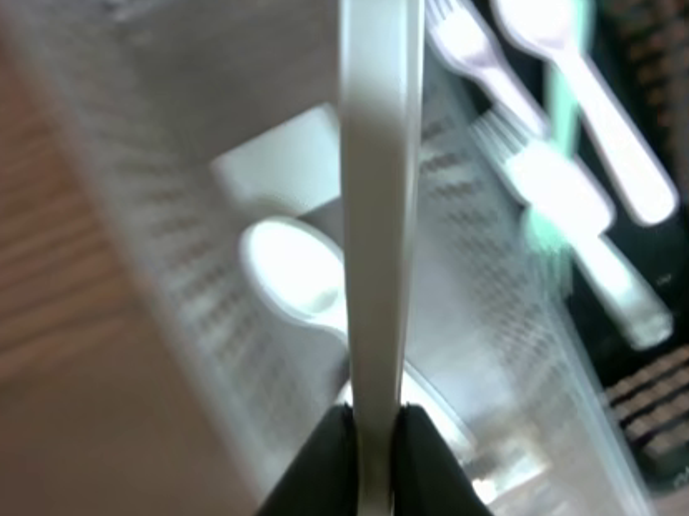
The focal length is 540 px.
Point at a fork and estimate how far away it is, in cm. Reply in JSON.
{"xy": [543, 178], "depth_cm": 27.0}
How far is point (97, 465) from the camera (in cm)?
27.9
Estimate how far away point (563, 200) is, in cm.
27.4
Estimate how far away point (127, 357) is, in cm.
27.7
